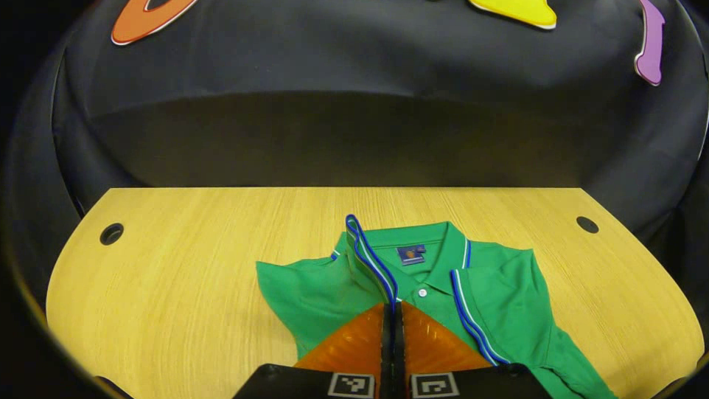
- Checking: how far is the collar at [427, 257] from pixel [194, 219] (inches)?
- 12.0 inches
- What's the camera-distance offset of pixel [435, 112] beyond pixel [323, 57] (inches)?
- 1.9 inches
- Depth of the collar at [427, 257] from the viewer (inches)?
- 9.2 inches
